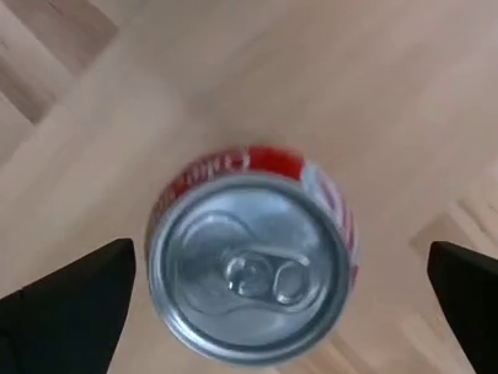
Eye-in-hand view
fingertips → the can:
1.5 centimetres
